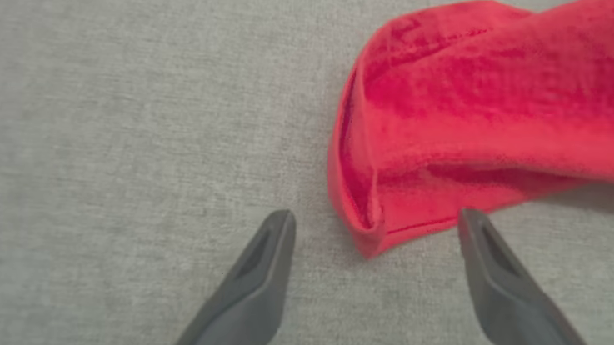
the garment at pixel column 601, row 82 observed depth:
11.5 centimetres
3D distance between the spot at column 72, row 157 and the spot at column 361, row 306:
9.4 centimetres
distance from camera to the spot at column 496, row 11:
14.0 centimetres
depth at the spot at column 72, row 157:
13.2 centimetres
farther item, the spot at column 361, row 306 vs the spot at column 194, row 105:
the spot at column 194, row 105
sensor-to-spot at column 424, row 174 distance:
12.5 centimetres
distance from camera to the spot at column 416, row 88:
13.6 centimetres
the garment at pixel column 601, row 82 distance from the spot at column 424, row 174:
6.3 centimetres
